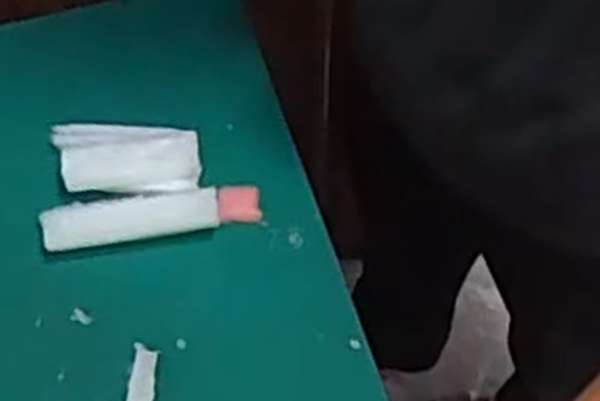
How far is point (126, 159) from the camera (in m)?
0.835
